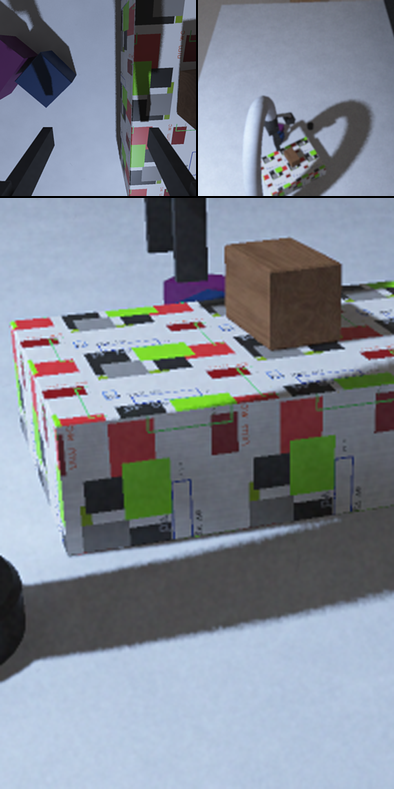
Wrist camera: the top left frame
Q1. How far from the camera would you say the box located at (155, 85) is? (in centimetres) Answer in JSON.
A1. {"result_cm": 11.7}

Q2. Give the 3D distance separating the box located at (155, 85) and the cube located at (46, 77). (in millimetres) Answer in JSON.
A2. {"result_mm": 95}

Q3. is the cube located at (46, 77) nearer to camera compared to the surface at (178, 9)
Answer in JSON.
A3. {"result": false}

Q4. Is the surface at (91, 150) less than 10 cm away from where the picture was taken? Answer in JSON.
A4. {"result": false}

